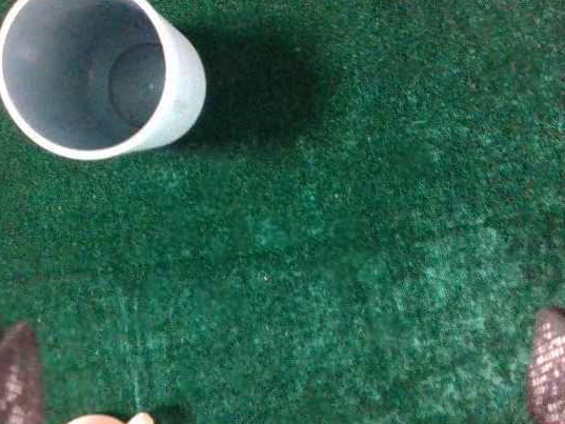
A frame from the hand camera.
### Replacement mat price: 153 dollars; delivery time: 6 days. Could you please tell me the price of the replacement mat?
153 dollars

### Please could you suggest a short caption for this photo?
Pale cup on a green carpet-like surface

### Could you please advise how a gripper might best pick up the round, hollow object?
Grip it gently by the rim or sides.

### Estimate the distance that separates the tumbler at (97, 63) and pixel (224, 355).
about 0.181 meters

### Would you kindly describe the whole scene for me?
A pale, empty cup stands on a green, carpet-like surface at the upper left, casting a dark shadow to its right. Dark, textured gripper tips show at the lower left and right edges. A small part of something light-coloured peeks in at the bottom edge.

